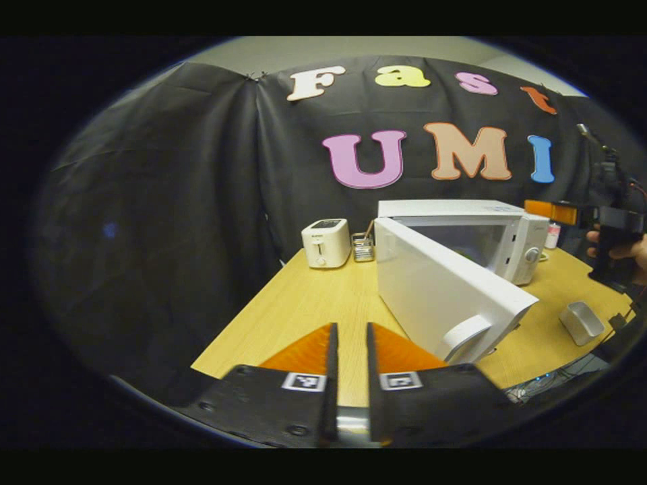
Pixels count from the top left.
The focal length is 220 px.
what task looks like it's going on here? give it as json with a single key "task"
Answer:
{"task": "opening or closing the microwave, maybe to put something in it"}
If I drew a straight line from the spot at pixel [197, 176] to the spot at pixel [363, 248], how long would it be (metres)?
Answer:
0.656 meters
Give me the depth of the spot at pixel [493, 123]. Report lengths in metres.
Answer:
0.525 meters
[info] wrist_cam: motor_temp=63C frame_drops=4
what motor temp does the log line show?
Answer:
63 C
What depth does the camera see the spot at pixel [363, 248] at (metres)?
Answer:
0.756 meters
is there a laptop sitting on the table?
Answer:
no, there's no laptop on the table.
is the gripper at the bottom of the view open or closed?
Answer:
it's open a bit, with a gap between the two orange fingers.
